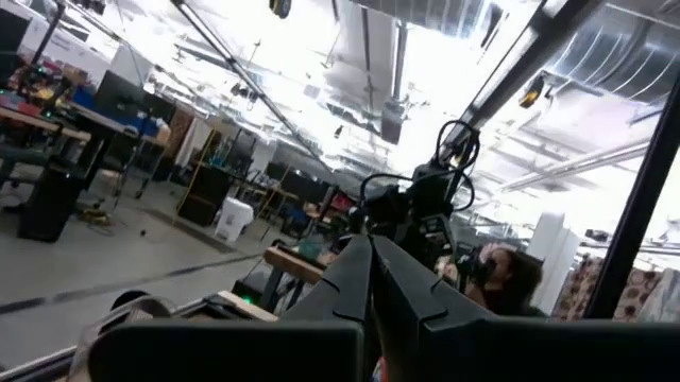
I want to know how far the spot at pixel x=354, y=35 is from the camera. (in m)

About 3.61 m.

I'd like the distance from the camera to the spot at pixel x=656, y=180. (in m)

About 0.65 m.

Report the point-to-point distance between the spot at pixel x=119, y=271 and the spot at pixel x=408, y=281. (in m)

About 3.33 m.

